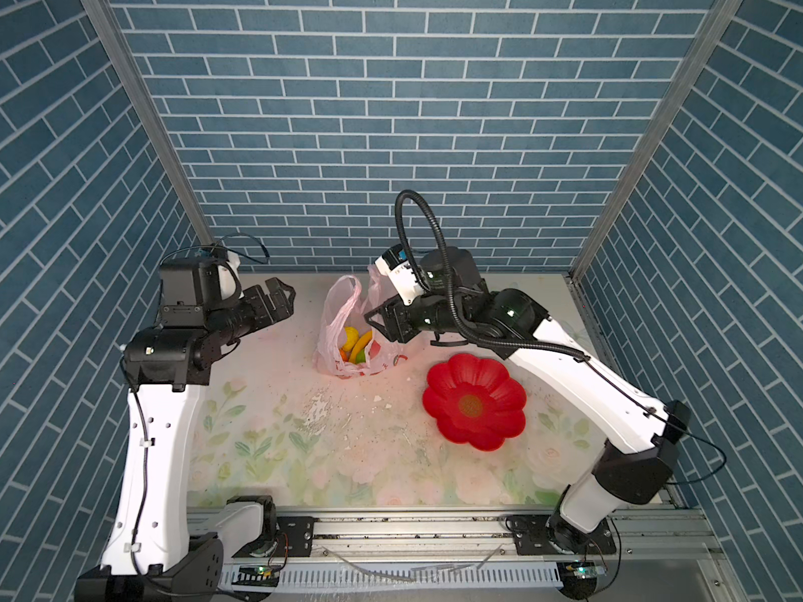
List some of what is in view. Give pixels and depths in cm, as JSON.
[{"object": "red flower-shaped plate", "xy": [475, 401], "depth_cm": 94.7}, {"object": "yellow fake banana", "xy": [352, 343], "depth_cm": 101.1}, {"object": "aluminium base rail", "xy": [481, 554], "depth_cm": 74.4}]
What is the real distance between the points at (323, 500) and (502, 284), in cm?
82.3
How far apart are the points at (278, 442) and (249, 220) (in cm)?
64.5
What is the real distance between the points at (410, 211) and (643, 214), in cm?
61.2
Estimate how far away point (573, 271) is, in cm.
126.1
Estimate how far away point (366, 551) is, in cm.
74.5
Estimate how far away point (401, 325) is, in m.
0.58
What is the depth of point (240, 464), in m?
0.85
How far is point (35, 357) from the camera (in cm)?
59.0
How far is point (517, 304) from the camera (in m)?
0.48
